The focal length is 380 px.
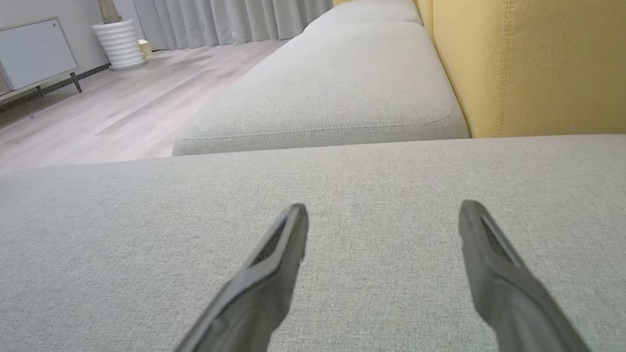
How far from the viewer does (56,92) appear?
3043mm

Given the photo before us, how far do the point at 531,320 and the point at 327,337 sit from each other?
0.605 feet

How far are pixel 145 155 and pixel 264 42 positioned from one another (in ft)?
8.349

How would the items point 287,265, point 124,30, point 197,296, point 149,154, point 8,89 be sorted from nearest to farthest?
point 287,265
point 197,296
point 149,154
point 8,89
point 124,30

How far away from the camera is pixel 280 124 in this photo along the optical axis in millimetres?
694

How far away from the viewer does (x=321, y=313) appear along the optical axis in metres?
0.248

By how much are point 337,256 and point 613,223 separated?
0.224 metres

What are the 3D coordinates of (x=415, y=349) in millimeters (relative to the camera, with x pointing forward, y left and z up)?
(212, -60, -103)

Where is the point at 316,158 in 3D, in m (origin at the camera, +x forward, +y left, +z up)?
(0.466, -0.005, 0.021)

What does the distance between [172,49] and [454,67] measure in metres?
3.904

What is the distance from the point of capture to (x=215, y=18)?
3.942 m

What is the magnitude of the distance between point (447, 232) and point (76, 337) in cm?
27.3

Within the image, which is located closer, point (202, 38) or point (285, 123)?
point (285, 123)

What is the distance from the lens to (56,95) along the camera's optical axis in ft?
9.664

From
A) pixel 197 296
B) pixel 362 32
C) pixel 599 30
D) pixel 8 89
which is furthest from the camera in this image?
pixel 8 89

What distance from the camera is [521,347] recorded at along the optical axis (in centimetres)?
6.3

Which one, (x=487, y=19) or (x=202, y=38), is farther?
(x=202, y=38)

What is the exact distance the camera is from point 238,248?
0.320 metres

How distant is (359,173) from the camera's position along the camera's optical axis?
0.403m

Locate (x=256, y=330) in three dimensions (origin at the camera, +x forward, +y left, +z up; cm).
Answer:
(7.6, 1.1, -3.0)

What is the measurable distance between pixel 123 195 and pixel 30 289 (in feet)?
0.469

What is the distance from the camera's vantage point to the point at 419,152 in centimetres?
43.2

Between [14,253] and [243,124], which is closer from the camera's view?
[14,253]
